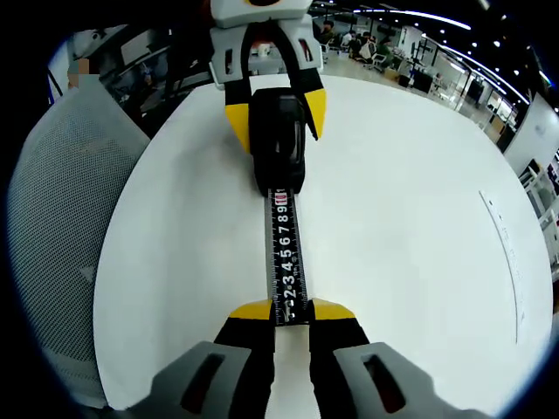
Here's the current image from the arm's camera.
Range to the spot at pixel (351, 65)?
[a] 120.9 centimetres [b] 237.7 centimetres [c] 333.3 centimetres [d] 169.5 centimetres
c
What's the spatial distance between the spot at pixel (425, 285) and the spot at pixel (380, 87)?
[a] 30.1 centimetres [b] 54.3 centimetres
b
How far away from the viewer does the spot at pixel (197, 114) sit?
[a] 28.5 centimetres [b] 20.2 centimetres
a
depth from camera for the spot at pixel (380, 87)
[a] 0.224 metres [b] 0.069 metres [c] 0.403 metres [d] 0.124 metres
c
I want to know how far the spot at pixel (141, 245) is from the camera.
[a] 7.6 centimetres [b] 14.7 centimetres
b
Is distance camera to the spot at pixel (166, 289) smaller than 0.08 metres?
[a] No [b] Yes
a
